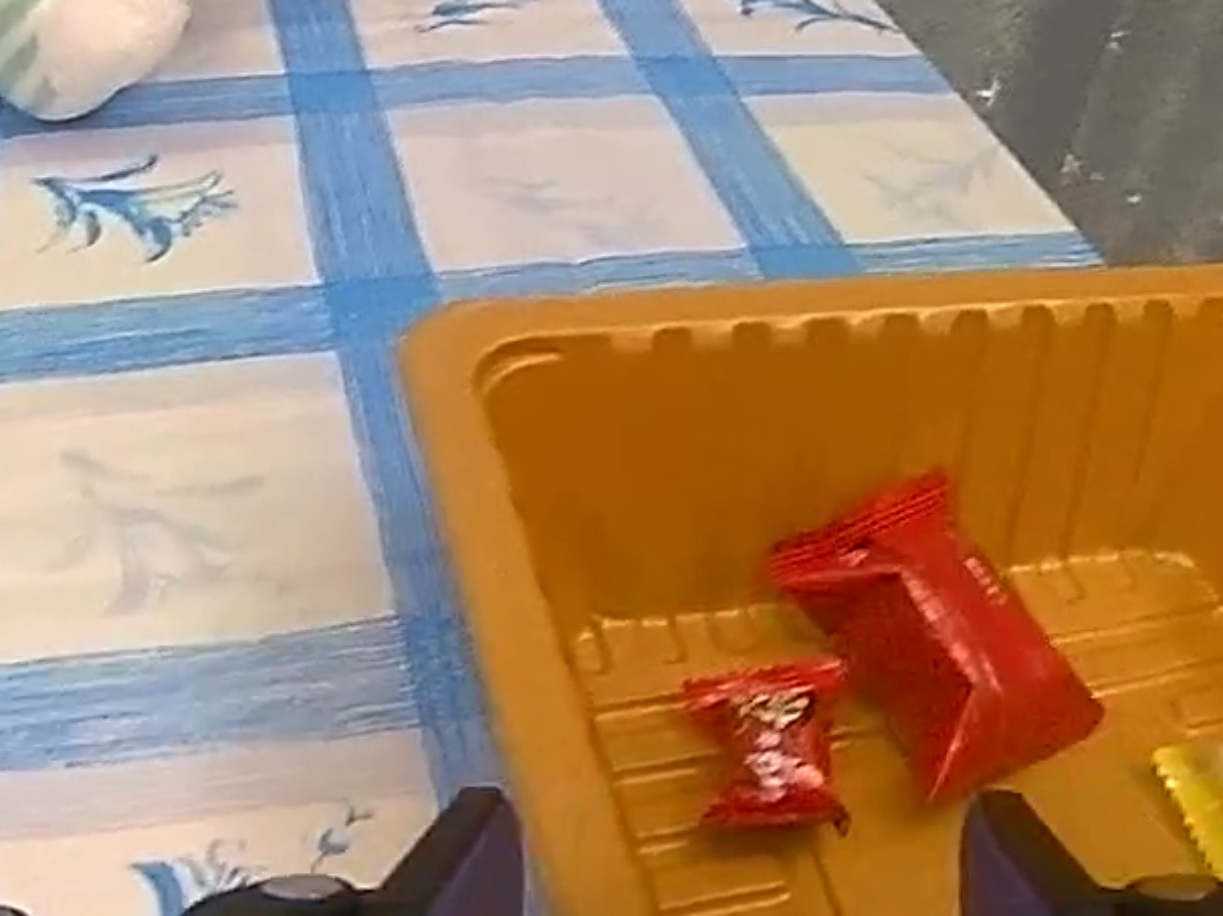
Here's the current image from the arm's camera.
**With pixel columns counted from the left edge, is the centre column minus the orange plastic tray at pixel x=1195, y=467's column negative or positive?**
negative

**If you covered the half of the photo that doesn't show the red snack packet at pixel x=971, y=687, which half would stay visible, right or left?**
right

